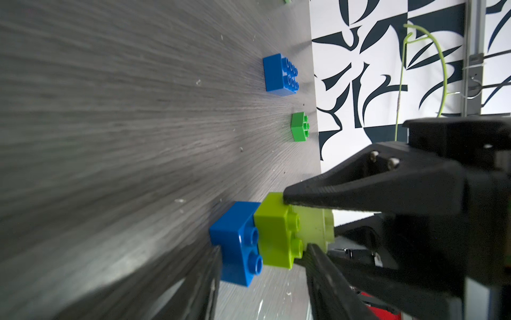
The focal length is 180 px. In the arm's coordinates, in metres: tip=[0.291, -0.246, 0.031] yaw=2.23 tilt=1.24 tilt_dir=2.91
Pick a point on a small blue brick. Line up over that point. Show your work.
Small blue brick: at (235, 241)
Going straight down, the gripper lands at: (259, 255)
Gap right in the picture ≈ -0.016 m
Gap up in the picture ≈ 0.010 m
Picture right, in the arm's axes = (cos(yaw), sin(yaw)) = (cos(2.23), sin(2.23)) = (-0.612, 0.790)
Picture up, in the arm's axes = (-sin(yaw), cos(yaw)) = (-0.790, -0.612)
Move = gap right * picture right + gap up * picture up = -0.016 * (-0.612, 0.790) + 0.010 * (-0.790, -0.612) = (0.002, -0.019) m
New position = tip + move = (0.291, -0.246) + (0.002, -0.019) = (0.293, -0.265) m
Distance to move = sqrt(0.002^2 + (-0.019)^2) = 0.019 m
Lined up before moving (within 0.02 m)? 0.019 < 0.02, so yes
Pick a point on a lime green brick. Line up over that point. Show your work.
Lime green brick: at (276, 230)
Going straight down, the gripper lands at: (259, 255)
Gap right in the picture ≈ 0.001 m
Gap up in the picture ≈ 0.012 m
Picture right, in the arm's axes = (cos(yaw), sin(yaw)) = (cos(2.23), sin(2.23)) = (-0.612, 0.790)
Picture up, in the arm's axes = (-sin(yaw), cos(yaw)) = (-0.790, -0.612)
Move = gap right * picture right + gap up * picture up = 0.001 * (-0.612, 0.790) + 0.012 * (-0.790, -0.612) = (-0.010, -0.007) m
New position = tip + move = (0.291, -0.246) + (-0.010, -0.007) = (0.281, -0.253) m
Distance to move = sqrt((-0.010)^2 + (-0.007)^2) = 0.012 m
Lined up before moving (within 0.02 m)? 0.012 < 0.02, so yes
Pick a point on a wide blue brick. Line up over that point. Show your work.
Wide blue brick: at (279, 75)
Going straight down, the gripper lands at: (259, 255)
Gap right in the picture ≈ 0.057 m
Gap up in the picture ≈ 0.131 m
Picture right, in the arm's axes = (cos(yaw), sin(yaw)) = (cos(2.23), sin(2.23)) = (-0.612, 0.790)
Picture up, in the arm's axes = (-sin(yaw), cos(yaw)) = (-0.790, -0.612)
Move = gap right * picture right + gap up * picture up = 0.057 * (-0.612, 0.790) + 0.131 * (-0.790, -0.612) = (-0.138, -0.035) m
New position = tip + move = (0.291, -0.246) + (-0.138, -0.035) = (0.153, -0.281) m
Distance to move = sqrt((-0.138)^2 + (-0.035)^2) = 0.142 m
Lined up before moving (within 0.02 m)? 0.142 >= 0.02, so no
